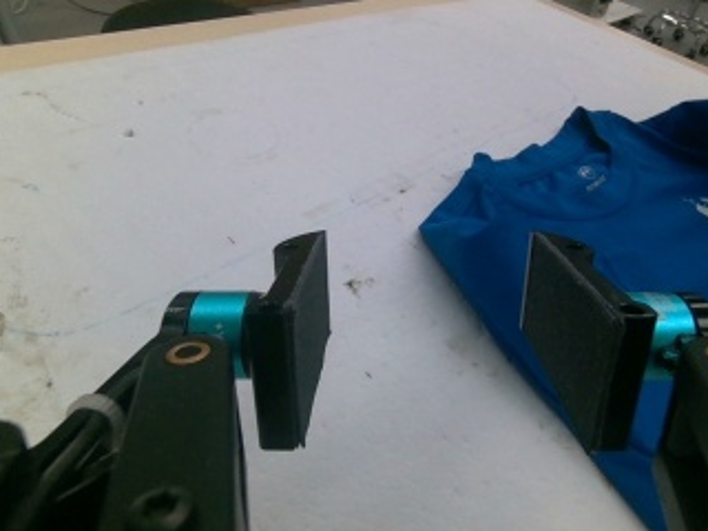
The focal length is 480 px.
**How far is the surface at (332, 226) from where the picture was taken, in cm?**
Somewhere near 23.5 cm.

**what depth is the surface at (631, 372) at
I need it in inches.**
Looks like 3.0 in.

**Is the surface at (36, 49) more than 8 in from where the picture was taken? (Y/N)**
Y.

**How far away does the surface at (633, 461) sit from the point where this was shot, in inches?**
6.3 in from the camera.

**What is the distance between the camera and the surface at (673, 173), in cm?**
Depth: 30.5 cm.

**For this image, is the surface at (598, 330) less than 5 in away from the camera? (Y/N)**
Y.

